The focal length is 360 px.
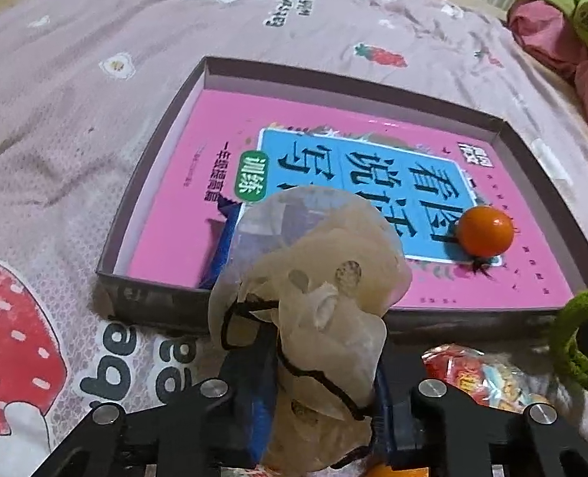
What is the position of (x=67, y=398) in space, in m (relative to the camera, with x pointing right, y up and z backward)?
(-0.099, -0.069, -0.124)

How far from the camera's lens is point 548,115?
0.441m

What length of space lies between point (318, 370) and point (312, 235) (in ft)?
0.122

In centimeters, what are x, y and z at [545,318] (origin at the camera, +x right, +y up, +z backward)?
(14.2, -4.8, -16.9)

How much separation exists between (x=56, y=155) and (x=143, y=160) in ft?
0.298

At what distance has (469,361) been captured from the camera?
12.9 centimetres

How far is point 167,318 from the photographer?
15.5 centimetres

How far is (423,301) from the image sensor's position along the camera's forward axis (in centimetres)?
19.0

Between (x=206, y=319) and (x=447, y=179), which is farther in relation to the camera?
(x=447, y=179)

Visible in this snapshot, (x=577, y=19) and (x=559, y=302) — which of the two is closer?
(x=559, y=302)

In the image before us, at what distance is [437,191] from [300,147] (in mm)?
108

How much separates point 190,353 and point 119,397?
39 millimetres

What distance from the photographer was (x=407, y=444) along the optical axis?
0.212ft

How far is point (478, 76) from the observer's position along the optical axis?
1.524 ft

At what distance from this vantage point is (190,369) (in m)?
0.147

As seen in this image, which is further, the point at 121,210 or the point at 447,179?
the point at 447,179

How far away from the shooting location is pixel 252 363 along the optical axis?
0.091 metres

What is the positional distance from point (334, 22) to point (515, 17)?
0.687 m

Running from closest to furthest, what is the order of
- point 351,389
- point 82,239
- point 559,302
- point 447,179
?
point 351,389 → point 82,239 → point 559,302 → point 447,179

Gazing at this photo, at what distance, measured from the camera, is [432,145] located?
0.993ft

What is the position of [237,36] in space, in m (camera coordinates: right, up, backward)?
(-0.070, 0.230, -0.370)

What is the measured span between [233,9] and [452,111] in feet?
1.044

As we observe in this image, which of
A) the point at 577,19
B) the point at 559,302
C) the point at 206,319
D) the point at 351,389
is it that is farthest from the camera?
the point at 577,19
